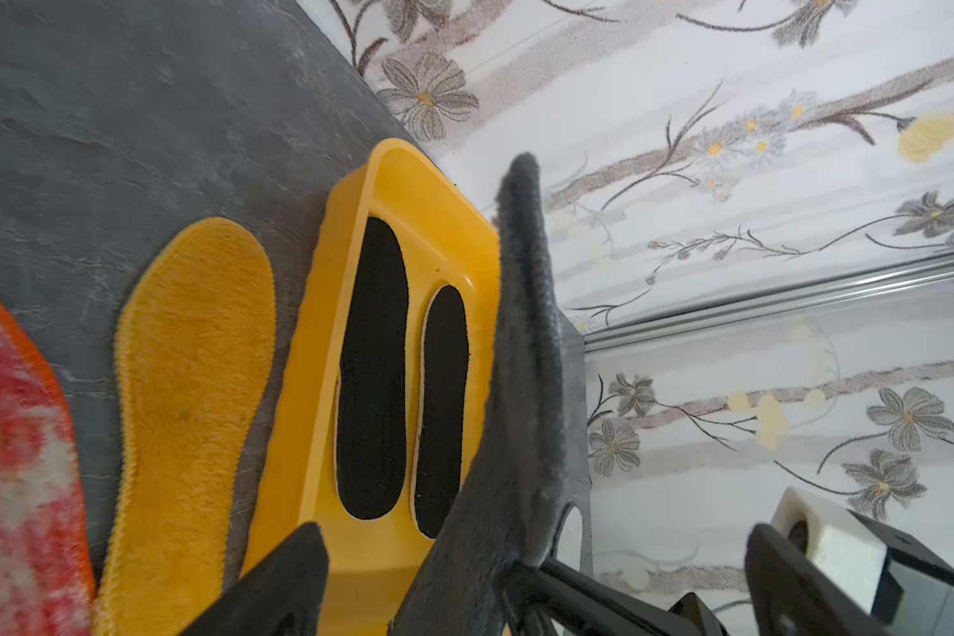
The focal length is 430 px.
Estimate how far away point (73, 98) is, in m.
0.221
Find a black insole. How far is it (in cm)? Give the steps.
Pixel: (372, 350)
Endpoints: (368, 519), (380, 219)
Size in the image = √((380 - 368)² + (519 - 219)²) = 300 px
Real size ≈ 22.9 cm
Distance from the camera = focal length × real size / size in the image = 430 × 22.9 / 300 = 32.8 cm
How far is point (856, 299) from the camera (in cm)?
79.9
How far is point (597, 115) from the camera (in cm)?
51.9
